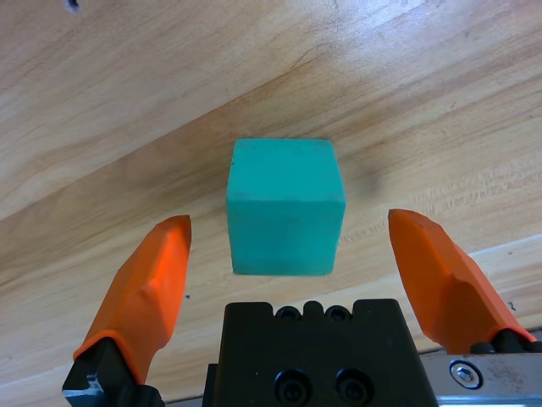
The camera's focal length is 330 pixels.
What's the distance to the teal-green cube from the camera position?
[A] 14.7 inches
[B] 2.4 inches
[C] 8.0 inches
[D] 4.4 inches
D
2 inches wide hole, the teal-green cube pass or not
[A] Yes
[B] No
A
